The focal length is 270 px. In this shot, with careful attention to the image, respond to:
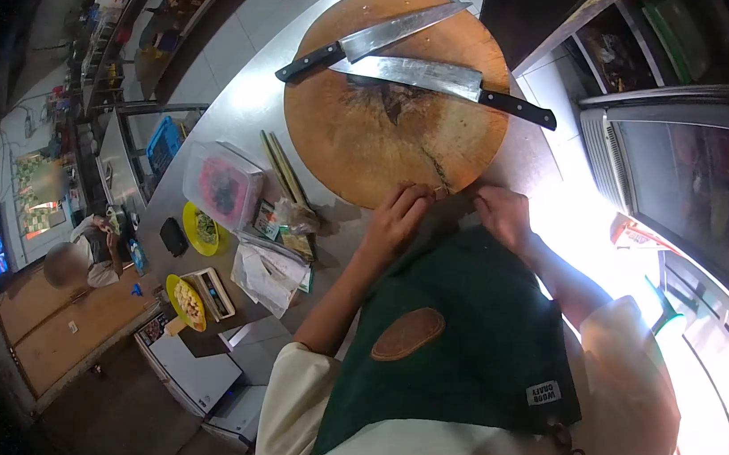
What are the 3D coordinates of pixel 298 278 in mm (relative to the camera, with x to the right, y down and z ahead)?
(-169, 130, 674)

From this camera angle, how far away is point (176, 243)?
2.637ft

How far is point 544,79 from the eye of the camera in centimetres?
97.6

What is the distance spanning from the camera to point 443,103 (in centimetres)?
37.8

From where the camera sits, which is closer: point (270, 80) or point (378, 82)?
point (378, 82)

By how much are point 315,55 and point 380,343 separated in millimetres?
440

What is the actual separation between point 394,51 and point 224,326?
3.805ft

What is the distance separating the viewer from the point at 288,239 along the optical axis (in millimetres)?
640

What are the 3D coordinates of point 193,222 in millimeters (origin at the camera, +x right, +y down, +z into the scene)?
(-532, -10, 729)

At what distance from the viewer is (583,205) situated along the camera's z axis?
1.22m

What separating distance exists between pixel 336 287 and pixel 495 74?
42.4 cm

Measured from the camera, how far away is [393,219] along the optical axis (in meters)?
0.38

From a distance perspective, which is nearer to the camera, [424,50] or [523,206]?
[424,50]

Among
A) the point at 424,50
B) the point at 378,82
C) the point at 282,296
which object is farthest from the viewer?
the point at 282,296

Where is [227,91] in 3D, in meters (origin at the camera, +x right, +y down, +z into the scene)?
(-0.357, -0.338, 0.567)

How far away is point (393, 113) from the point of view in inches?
16.08

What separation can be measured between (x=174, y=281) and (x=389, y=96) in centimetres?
85.5

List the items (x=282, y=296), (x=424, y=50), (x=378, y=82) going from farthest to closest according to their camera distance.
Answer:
(x=282, y=296) → (x=378, y=82) → (x=424, y=50)

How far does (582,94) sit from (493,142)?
111.6 cm

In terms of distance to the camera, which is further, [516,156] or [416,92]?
[516,156]

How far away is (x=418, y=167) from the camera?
422 millimetres

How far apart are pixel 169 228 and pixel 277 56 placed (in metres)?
0.69

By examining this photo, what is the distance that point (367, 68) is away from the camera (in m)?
0.39
